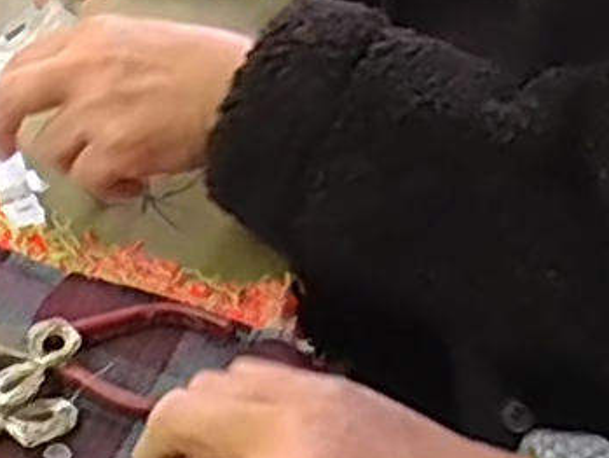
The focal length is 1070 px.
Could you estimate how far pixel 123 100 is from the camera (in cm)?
46.5

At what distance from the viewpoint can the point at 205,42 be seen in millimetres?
485

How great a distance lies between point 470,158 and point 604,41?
11.6cm

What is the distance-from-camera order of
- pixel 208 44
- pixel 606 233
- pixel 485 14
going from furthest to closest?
pixel 485 14, pixel 208 44, pixel 606 233

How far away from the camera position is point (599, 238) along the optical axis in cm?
43.1

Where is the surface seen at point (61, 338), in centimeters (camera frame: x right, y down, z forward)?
(-9.8, 4.4, 43.3)

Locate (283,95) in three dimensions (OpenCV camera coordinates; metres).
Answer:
(-0.009, -0.056, 0.442)

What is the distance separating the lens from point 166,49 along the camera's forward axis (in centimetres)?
48.1

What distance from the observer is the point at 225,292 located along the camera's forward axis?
477mm

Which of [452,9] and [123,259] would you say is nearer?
[123,259]

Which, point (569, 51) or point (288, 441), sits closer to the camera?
point (288, 441)

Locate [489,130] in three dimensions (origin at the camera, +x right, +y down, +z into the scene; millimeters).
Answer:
(74, -39, 428)

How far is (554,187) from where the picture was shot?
43.0 centimetres

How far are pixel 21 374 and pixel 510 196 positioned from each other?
205mm

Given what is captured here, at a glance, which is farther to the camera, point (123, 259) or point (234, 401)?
point (123, 259)

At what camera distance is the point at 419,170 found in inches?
17.17

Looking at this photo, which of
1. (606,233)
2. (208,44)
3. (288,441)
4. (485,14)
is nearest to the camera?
(288,441)

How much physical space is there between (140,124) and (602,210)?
0.20 meters

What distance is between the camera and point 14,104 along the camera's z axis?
0.48 m

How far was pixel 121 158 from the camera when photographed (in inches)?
18.63

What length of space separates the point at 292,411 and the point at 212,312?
12.2cm

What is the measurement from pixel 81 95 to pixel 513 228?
0.642 feet

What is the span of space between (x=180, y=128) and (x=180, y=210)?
7.0 cm
